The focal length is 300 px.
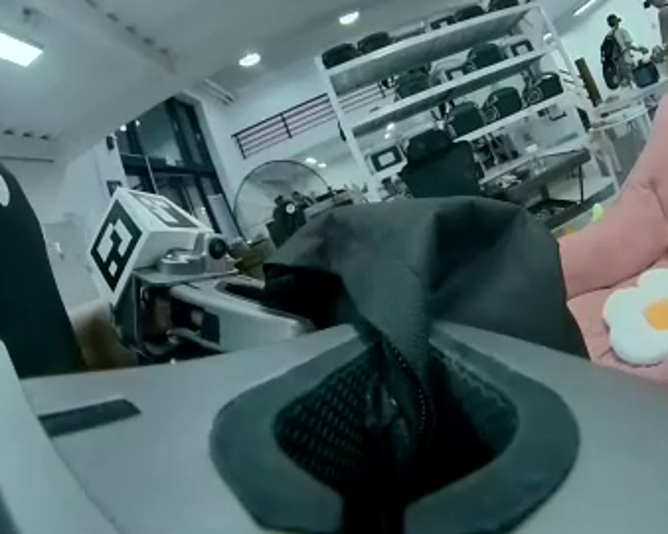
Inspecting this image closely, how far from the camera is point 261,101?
6843mm

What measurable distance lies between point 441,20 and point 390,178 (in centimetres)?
148.9

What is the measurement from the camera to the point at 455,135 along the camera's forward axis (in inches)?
82.70

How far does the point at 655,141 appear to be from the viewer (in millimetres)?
530

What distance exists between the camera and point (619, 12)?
2480 mm

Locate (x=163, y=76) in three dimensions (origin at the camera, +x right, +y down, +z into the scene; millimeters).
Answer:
(-1822, -1740, 2499)

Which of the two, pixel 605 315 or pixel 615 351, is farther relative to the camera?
pixel 605 315

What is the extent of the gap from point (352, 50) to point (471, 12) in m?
1.181

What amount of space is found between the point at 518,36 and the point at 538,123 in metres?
0.856

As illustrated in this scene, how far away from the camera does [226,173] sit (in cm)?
750.5

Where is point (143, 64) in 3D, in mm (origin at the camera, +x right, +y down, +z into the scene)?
(-1864, -1668, 2199)

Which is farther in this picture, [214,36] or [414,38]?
[214,36]

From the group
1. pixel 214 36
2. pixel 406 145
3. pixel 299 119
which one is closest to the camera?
pixel 406 145

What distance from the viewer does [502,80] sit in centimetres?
217.6

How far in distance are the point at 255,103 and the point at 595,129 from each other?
7.382 meters

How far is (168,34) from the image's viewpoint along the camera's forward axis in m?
2.151

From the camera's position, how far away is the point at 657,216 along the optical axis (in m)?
0.563

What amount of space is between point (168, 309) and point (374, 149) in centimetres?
231.2

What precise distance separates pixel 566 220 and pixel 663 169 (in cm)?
117.6

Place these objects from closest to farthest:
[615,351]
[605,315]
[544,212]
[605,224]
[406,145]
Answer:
[615,351], [605,315], [605,224], [544,212], [406,145]

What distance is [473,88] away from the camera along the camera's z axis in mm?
2133

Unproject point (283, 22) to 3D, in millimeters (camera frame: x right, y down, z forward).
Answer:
(-620, -2291, 2312)

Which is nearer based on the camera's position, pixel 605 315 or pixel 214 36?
pixel 605 315
